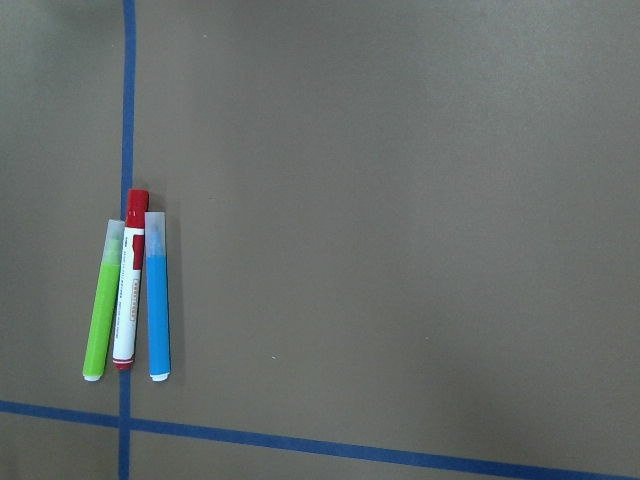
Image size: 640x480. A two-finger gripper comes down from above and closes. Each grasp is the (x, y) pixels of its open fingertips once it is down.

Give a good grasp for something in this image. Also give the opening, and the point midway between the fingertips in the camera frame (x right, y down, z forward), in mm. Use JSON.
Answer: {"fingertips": [[89, 287], [179, 284]], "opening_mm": 82, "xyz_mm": [-152, 39, 374]}

